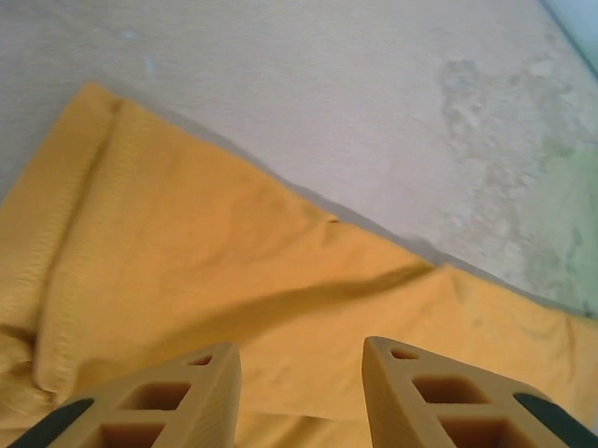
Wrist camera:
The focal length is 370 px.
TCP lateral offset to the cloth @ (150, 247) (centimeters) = left by 6.6
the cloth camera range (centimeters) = 16.3
